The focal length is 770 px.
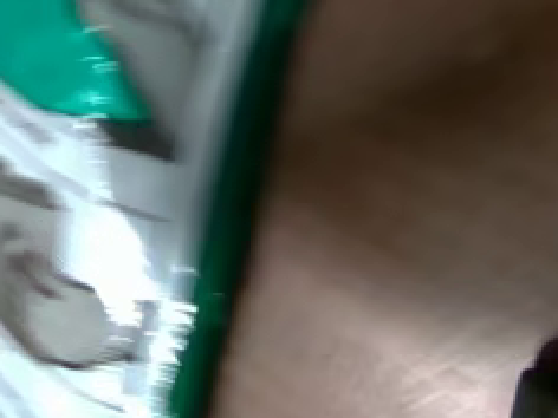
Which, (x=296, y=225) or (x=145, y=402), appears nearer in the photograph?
(x=296, y=225)

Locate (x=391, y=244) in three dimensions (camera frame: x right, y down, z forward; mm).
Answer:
(15, 5, 109)

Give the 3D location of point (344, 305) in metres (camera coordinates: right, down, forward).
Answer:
(0.009, 0.014, 0.116)

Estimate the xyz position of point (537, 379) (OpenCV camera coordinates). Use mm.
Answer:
(31, 20, 99)

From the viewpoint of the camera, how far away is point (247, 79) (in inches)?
4.45

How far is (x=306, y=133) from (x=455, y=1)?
0.03m

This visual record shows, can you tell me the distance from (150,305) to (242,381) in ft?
0.07

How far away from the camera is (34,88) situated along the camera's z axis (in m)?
0.14

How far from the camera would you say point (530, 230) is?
0.320 ft

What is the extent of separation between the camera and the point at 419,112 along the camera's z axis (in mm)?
102

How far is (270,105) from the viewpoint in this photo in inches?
4.50

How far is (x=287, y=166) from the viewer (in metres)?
0.12

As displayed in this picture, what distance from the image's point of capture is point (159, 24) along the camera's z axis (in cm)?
11.7

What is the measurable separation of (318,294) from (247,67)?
0.04 m

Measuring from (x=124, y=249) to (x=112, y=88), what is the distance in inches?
1.10

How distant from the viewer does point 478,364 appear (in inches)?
4.16

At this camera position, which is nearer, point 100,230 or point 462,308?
point 462,308

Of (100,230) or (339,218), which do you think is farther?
(100,230)

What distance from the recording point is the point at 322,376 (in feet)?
0.40
